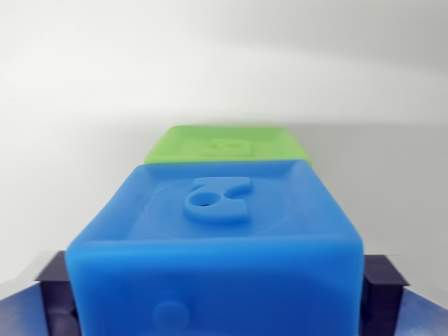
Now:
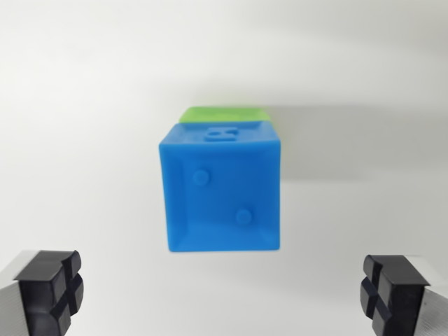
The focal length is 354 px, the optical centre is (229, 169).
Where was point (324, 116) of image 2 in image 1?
[381, 140]
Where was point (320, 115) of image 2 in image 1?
[374, 138]
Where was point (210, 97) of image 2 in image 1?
[204, 110]
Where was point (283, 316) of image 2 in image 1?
out of view
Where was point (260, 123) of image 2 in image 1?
[291, 166]
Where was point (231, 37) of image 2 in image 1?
[237, 15]
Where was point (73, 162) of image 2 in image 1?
out of view
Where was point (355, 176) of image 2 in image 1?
[423, 230]
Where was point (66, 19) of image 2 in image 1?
out of view
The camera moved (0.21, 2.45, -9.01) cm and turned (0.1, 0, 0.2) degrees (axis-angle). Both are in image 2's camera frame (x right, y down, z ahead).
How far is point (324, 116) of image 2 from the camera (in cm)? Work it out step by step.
Same point in image 1: (381, 140)
Lens distortion: small
Without the rotation = (381, 140) rotated by (-0.1, 0, -0.2) degrees = (381, 140)
Parallax in x = 381 - 324 = 57 px
Pixels from centre = 381 - 229 = 152 px
Depth = (focal length * move right - pixels from centre * move ahead) / parallax = (354 * 0.21 - 152 * (-9.01)) / 57 = (74.34 - (-1369.52)) / 57 = 1443.86 / 57 = 25.3 cm
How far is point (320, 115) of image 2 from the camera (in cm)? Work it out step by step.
Same point in image 1: (374, 138)
Lens distortion: small
Without the rotation = (374, 138) rotated by (-0.1, 0, -0.2) degrees = (374, 138)
Parallax in x = 374 - 320 = 54 px
Pixels from centre = 374 - 229 = 145 px
Depth = (focal length * move right - pixels from centre * move ahead) / parallax = (354 * 0.21 - 145 * (-9.01)) / 54 = (74.34 - (-1306.45)) / 54 = 1380.79 / 54 = 25.6 cm
